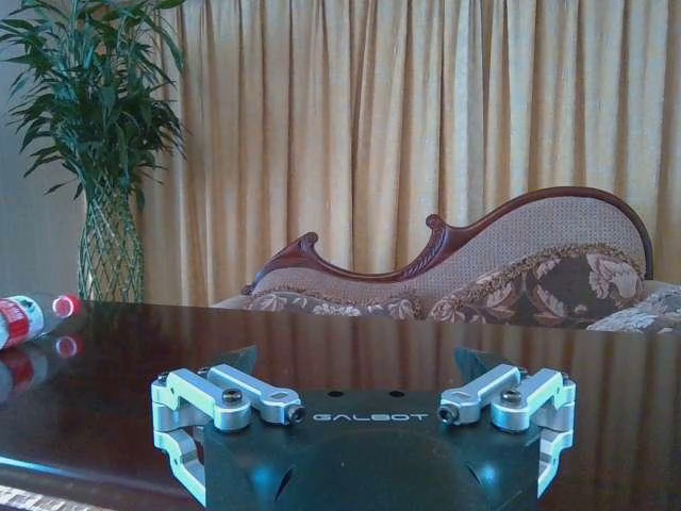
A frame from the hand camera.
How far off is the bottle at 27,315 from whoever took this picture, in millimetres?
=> approx. 526 mm
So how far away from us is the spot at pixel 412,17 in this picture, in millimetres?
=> approx. 2232 mm
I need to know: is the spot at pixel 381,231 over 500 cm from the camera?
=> no
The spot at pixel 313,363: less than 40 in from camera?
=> yes
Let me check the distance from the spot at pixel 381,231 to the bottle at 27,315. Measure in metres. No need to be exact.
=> approx. 1.97 m
